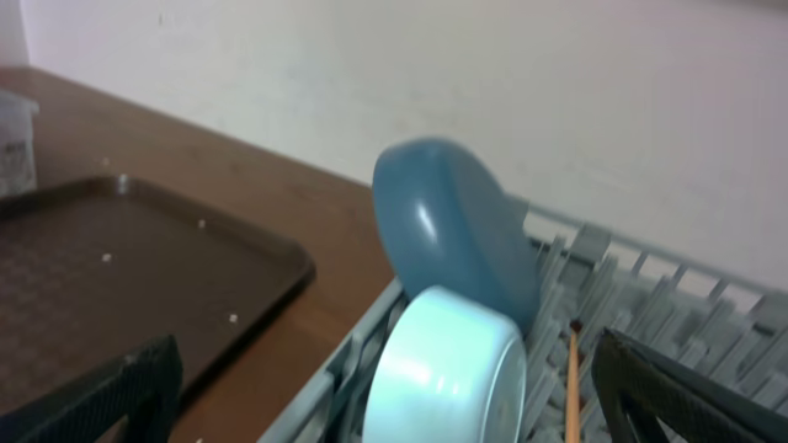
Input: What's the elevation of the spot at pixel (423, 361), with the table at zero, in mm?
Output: 120
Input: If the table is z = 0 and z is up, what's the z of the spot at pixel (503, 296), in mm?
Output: 100
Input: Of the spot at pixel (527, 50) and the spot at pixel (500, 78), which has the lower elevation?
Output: spot at pixel (500, 78)
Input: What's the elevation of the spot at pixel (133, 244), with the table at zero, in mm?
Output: 0
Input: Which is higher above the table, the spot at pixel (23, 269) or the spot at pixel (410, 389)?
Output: spot at pixel (410, 389)
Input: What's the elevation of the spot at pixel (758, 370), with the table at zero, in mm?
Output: 33
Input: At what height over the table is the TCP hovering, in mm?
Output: 181
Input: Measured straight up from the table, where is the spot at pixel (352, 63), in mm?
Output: 181
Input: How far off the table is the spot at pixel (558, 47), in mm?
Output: 267
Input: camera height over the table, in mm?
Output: 254
